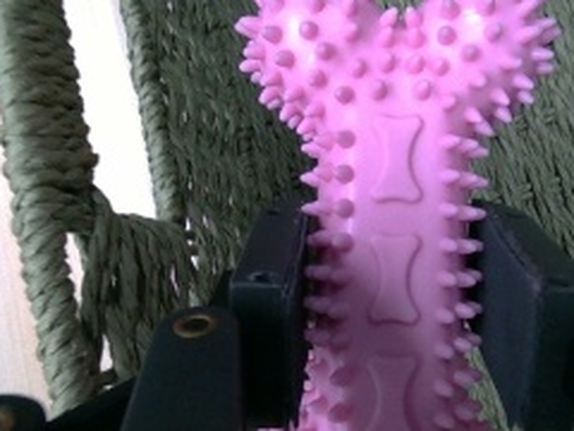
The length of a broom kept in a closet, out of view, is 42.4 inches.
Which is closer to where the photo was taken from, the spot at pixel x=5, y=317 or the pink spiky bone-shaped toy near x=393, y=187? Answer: the pink spiky bone-shaped toy near x=393, y=187
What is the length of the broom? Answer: 42.4 inches
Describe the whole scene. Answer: A black gripper holds a pink, bone-shaped toy covered in small rubbery spikes, with raised bone outlines down its middle. Behind it is a green woven surface made of twisted cord. A bright, pale area shows through on the left.
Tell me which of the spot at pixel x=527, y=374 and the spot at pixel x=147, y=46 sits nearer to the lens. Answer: the spot at pixel x=527, y=374
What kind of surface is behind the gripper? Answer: A green woven cord surface
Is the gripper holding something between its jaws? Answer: Yes, it is.
